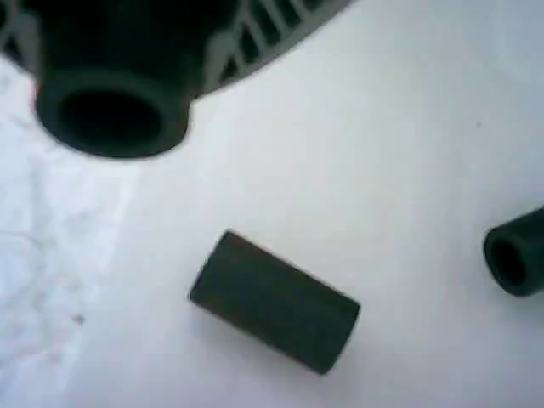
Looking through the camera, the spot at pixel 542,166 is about 21.7 centimeters away.
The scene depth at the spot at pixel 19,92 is 21.2 centimeters.
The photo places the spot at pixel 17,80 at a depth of 21.0 centimeters.
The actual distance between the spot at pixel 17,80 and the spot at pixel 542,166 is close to 29.4 centimeters.
